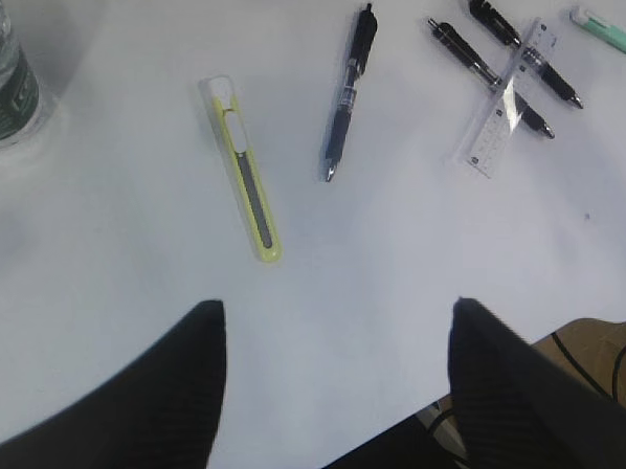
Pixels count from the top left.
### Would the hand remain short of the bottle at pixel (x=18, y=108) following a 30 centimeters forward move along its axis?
No

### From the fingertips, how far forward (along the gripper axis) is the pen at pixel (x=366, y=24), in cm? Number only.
31.7

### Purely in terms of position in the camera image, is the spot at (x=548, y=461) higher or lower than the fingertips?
Lower

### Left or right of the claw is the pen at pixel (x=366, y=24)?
right

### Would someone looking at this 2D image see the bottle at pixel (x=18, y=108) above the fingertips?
Yes

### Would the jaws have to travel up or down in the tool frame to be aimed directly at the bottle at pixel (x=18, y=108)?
up

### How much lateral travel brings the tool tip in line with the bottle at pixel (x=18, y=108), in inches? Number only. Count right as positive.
-6.3

